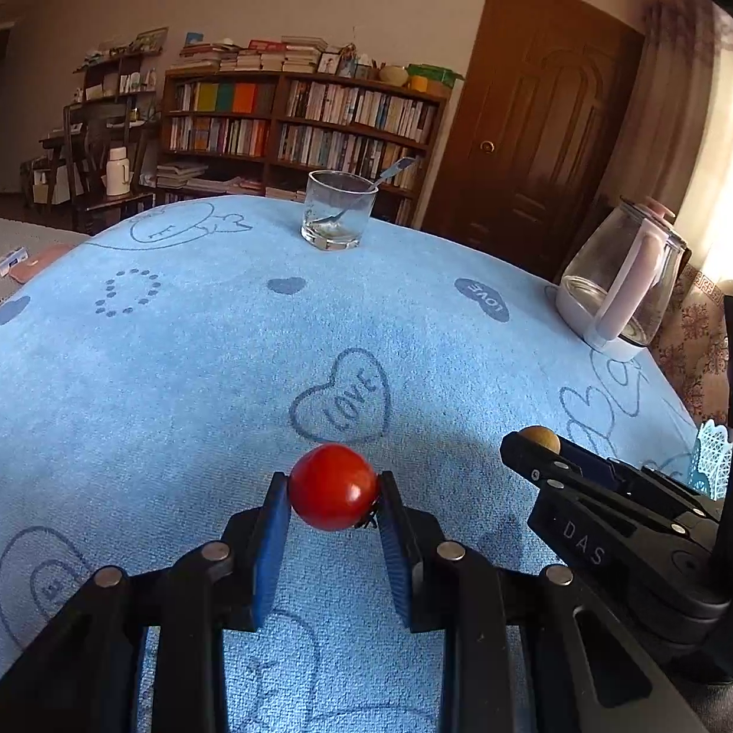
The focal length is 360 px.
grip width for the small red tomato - 2.8cm
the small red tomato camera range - 10.5cm
